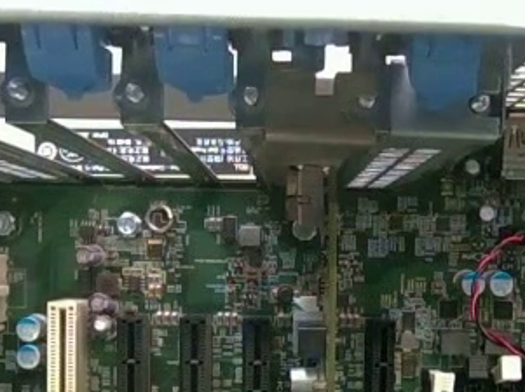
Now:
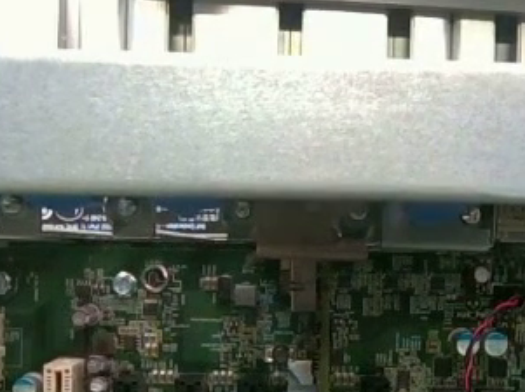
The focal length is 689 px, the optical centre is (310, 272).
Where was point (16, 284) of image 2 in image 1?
[20, 225]
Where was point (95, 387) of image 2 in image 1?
[99, 325]
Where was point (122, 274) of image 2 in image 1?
[127, 214]
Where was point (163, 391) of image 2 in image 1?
[167, 332]
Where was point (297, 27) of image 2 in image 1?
out of view
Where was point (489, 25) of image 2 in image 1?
out of view
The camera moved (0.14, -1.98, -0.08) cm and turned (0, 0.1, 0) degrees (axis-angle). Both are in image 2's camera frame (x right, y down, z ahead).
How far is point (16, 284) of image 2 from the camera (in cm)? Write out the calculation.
Match in image 1: (20, 225)
Lens distortion: small
With the camera's turn undone = (20, 225) rotated by (0, -0.1, 0) degrees = (19, 225)
Shift in y = 225 − 284 = -59 px
Pixels from centre = 225 − 272 = -47 px
Depth = (focal length × move down − pixels from centre × move ahead) ÷ shift = (689 × (-1.98) − (-47) × (-0.08)) ÷ (-59) = (-1364.22 − 3.76) ÷ (-59) = -1367.98 ÷ (-59) = 23.2 cm
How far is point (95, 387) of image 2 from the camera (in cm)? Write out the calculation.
Match in image 1: (99, 325)
Lens distortion: small
With the camera's turn undone = (99, 325) rotated by (0, -0.1, 0) degrees = (98, 325)
Shift in y = 325 − 387 = -62 px
Pixels from centre = 325 − 272 = 53 px
Depth = (focal length × move down − pixels from centre × move ahead) ÷ shift = (689 × (-1.98) − 53 × (-0.08)) ÷ (-62) = (-1364.22 − (-4.24)) ÷ (-62) = -1359.98 ÷ (-62) = 21.9 cm
